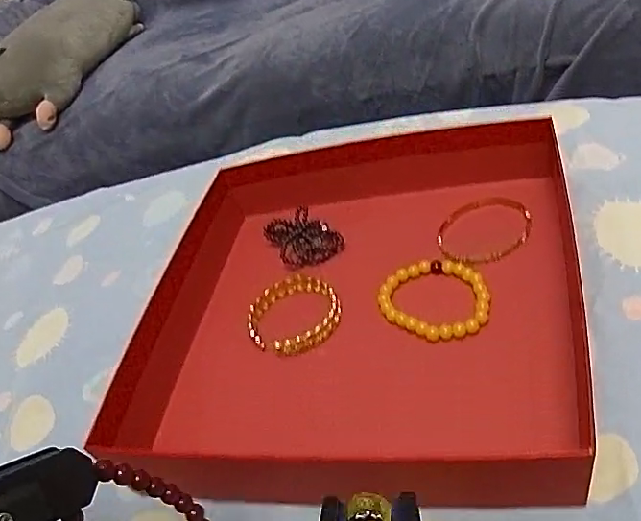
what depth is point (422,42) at 84.3 centimetres
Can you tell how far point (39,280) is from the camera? 53.1 centimetres
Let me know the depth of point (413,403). 29.0 centimetres
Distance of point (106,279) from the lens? 48.2 centimetres
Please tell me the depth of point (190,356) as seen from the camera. 37.2 centimetres
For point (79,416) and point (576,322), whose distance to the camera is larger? Point (79,416)
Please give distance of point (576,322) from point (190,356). 23.4 centimetres
